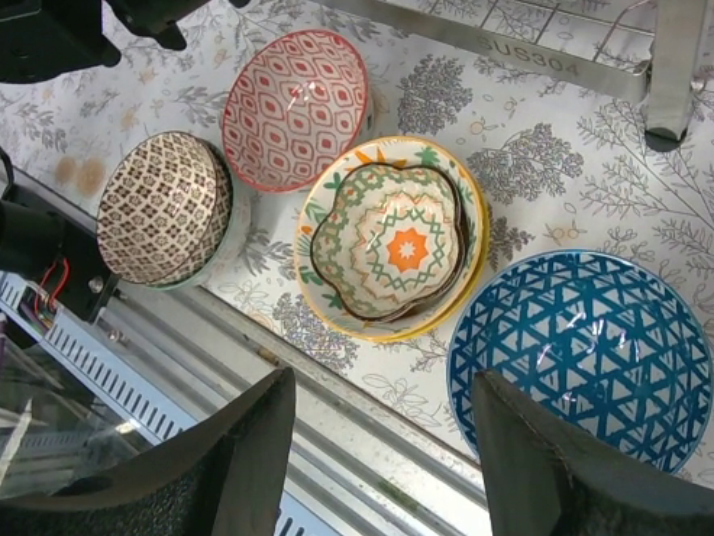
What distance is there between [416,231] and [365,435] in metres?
0.143

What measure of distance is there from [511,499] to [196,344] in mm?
396

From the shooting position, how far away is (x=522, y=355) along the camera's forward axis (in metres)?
0.303

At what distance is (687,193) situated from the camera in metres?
0.323

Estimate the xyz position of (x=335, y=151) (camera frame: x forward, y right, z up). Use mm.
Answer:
(429, -16, 87)

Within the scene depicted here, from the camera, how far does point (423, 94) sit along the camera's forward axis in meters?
0.416

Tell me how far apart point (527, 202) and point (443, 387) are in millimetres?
132

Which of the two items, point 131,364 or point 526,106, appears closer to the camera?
point 526,106

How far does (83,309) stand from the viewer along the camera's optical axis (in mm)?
519

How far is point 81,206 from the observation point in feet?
1.844

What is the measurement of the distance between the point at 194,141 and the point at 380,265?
16.2 cm

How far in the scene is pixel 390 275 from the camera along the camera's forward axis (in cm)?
36.5

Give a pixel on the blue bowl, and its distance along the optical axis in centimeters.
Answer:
(582, 359), 29.4 centimeters

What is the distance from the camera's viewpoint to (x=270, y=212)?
1.501 ft

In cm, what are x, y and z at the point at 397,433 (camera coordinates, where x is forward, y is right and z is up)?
(37.2, 2.7, -11.1)

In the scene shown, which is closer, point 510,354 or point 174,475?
point 174,475

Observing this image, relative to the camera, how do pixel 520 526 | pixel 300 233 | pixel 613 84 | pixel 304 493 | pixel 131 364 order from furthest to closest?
pixel 131 364, pixel 304 493, pixel 300 233, pixel 613 84, pixel 520 526

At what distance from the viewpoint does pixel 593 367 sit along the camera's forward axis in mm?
292
